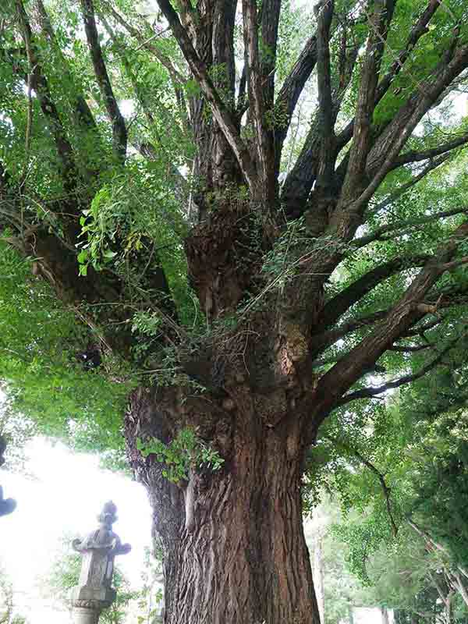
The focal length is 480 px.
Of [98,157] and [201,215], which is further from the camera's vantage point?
[201,215]

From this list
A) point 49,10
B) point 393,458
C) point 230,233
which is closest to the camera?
point 230,233

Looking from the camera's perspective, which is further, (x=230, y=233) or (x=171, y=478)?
(x=230, y=233)

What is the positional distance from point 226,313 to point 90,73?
3.09m

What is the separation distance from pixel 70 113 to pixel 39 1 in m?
1.03

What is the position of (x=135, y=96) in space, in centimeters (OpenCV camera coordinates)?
(-91, -199, 443)

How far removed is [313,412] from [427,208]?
3618 mm

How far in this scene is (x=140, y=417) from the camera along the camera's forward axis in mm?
3496

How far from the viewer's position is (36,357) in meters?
3.27

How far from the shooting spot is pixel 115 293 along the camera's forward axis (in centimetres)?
342

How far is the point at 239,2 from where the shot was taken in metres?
5.29

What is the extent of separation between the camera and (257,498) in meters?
3.12

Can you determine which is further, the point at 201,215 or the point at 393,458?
the point at 393,458

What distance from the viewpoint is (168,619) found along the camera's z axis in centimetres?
289

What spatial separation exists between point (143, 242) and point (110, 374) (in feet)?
3.36

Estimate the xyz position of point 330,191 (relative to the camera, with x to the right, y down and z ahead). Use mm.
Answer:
(865, -1082, 4305)

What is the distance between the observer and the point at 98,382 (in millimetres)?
3443

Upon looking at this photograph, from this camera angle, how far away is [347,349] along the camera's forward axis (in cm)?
551

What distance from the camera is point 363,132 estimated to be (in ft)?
11.8

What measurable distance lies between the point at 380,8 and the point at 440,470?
6.33 meters

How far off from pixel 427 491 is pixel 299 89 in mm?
6060

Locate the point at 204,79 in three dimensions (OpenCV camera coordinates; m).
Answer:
(-0.19, -1.50, 3.09)

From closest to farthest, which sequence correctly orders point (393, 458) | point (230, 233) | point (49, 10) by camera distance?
point (230, 233), point (49, 10), point (393, 458)
